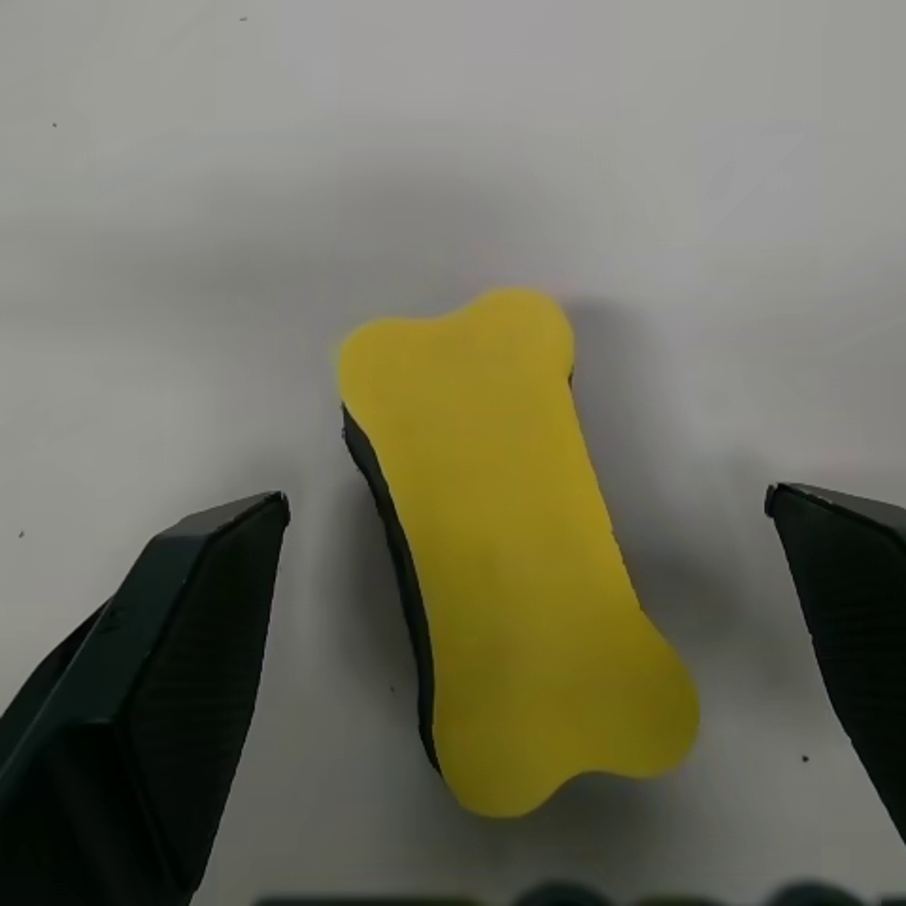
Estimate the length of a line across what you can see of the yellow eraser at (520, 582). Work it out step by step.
Real size ≈ 6.4 cm
Endpoints: (444, 315), (576, 774)
Size in pixels = √((576 - 444)² + (774 - 315)²) = 478 px
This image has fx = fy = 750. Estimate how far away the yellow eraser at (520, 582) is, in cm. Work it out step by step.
Depth = focal length × real size / size in pixels = 750 × 6.4 / 478 = 10.0 cm
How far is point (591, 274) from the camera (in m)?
0.133
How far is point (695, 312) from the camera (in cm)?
12.9
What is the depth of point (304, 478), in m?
0.122
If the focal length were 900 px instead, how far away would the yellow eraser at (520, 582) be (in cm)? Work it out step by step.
Depth = focal length × real size / size in pixels = 900 × 6.4 / 478 = 12.1 cm
